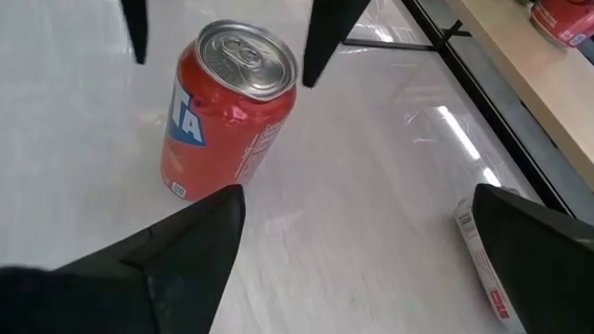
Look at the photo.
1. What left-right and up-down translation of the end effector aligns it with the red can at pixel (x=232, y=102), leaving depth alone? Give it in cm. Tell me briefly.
I'd say 5.9cm left and 1.6cm up.
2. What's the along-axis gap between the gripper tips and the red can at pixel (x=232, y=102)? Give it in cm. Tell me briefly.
Roughly 6.8cm ahead of the tips.
